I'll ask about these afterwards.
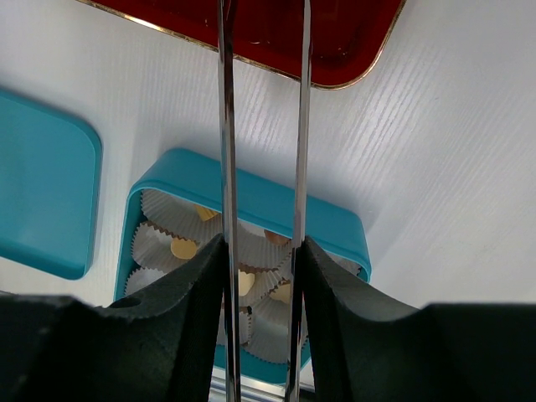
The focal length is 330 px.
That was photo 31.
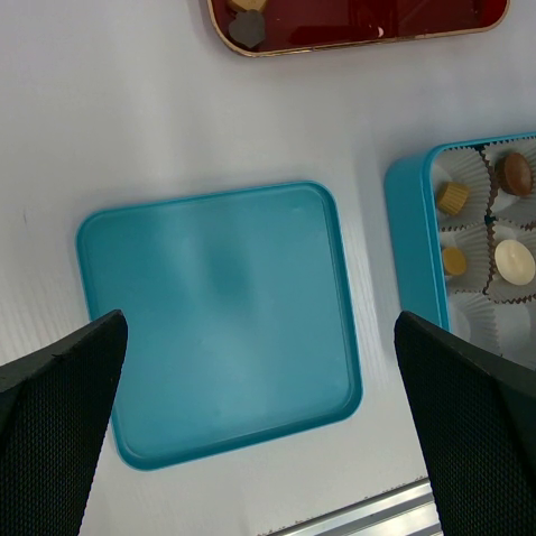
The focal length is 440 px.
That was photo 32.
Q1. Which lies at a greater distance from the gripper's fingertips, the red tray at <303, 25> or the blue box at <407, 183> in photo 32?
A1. red tray

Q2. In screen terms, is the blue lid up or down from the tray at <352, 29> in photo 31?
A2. down

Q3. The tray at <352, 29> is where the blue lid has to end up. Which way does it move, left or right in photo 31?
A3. right

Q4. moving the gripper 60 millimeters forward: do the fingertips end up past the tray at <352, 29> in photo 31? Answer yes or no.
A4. no

